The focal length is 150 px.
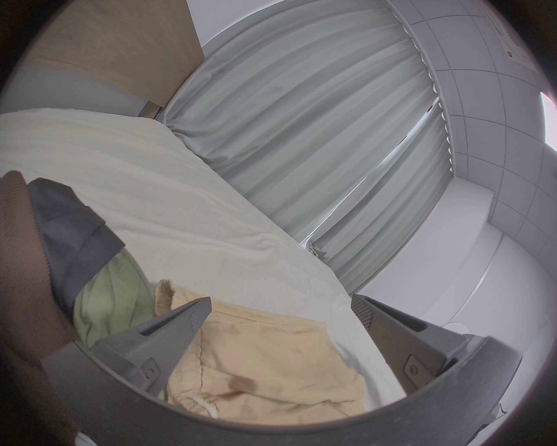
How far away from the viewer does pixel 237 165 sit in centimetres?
94.7

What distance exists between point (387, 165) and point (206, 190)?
1.480 m

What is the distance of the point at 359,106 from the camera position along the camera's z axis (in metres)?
0.888

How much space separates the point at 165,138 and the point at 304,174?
34.71 inches

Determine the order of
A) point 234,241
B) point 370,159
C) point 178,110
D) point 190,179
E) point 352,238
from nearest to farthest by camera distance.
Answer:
point 234,241 → point 190,179 → point 178,110 → point 370,159 → point 352,238

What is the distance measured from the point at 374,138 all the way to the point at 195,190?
4.457 ft

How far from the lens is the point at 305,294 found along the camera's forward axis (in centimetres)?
52.7

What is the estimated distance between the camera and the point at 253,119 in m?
0.817

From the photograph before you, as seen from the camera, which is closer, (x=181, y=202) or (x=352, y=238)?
(x=181, y=202)

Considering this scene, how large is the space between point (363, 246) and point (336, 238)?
46.8 cm

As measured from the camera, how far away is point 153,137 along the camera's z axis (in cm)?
45.2

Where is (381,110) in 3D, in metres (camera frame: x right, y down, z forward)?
(0.867, -0.946, 0.914)

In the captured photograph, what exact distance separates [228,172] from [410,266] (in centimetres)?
242.8

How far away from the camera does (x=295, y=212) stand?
46.87 inches

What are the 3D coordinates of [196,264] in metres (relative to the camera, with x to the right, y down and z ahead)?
(-0.148, 0.076, 0.248)

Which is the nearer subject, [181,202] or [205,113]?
[181,202]

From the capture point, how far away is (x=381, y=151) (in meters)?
1.088

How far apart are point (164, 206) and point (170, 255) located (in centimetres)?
13.1

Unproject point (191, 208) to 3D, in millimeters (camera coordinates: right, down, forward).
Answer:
(-232, -39, 368)

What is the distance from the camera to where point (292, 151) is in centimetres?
96.2

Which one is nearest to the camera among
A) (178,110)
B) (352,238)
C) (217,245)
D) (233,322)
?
(233,322)

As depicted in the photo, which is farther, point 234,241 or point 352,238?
point 352,238

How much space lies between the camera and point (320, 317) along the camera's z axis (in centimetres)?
46.0
